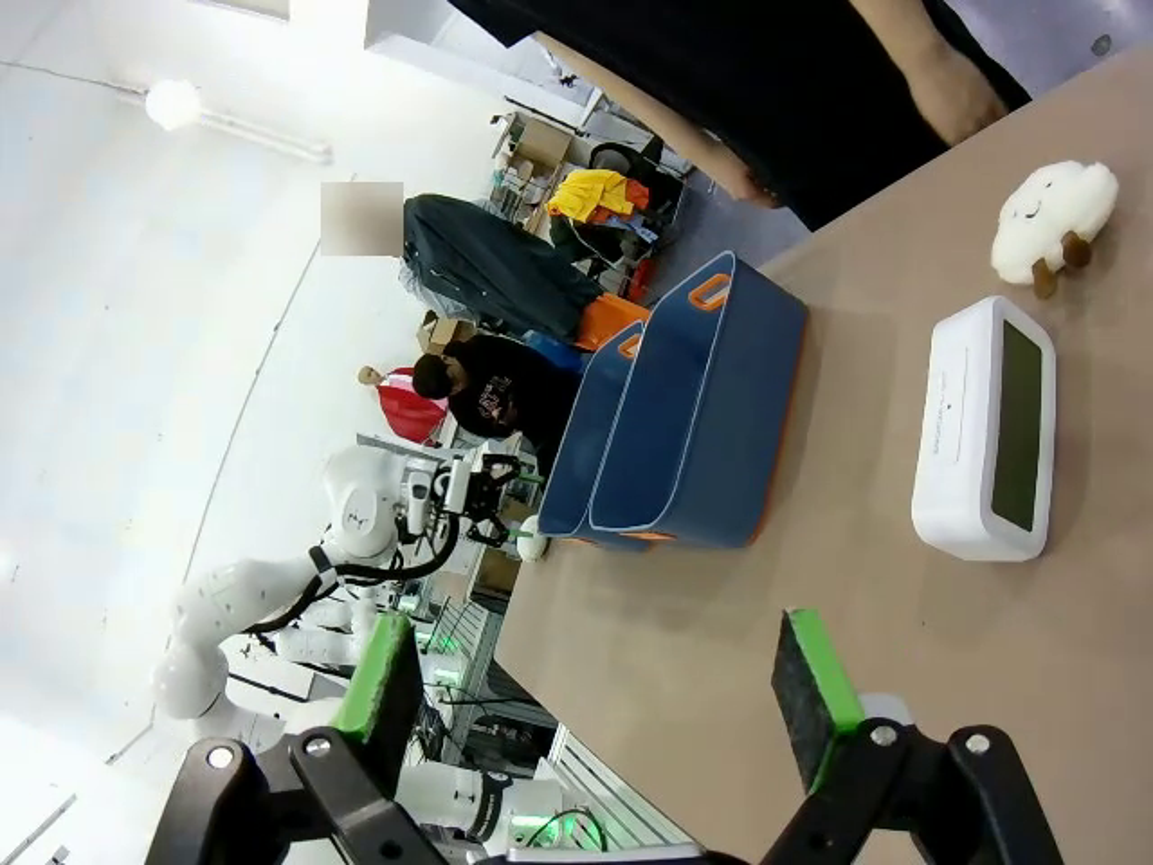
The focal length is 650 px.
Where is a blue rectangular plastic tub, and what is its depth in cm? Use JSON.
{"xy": [690, 458], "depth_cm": 52.8}
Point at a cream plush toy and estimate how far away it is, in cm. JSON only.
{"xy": [1054, 215], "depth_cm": 29.5}
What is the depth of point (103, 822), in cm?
259.3
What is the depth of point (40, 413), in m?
3.48
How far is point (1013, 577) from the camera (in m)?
0.30
